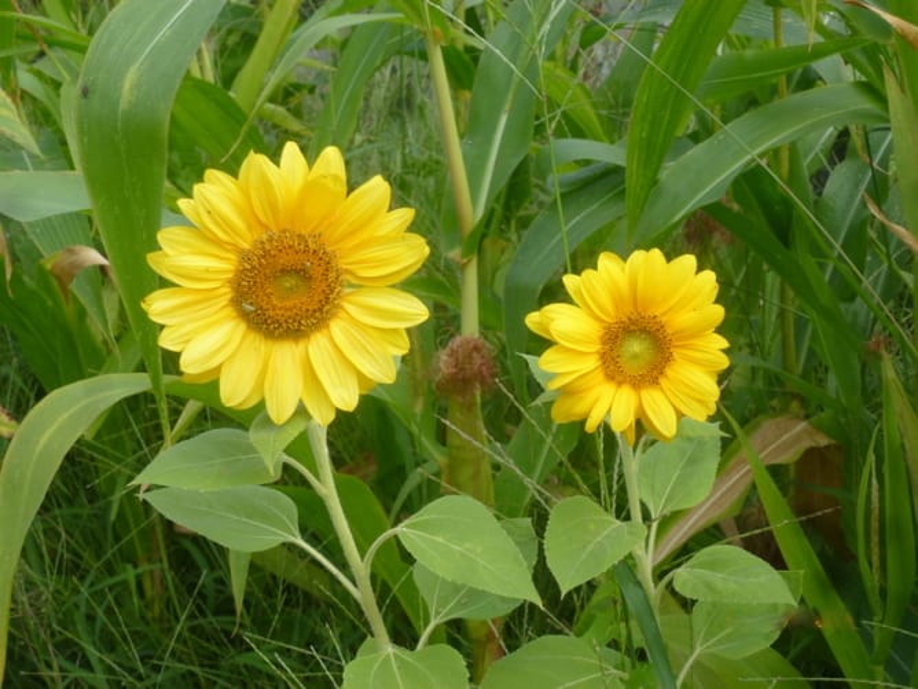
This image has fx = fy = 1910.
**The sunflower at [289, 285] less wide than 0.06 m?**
No.

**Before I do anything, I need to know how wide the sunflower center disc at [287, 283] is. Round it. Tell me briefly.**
Somewhere near 0.05 m.

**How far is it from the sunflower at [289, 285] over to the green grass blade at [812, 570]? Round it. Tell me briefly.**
About 0.43 m apart.

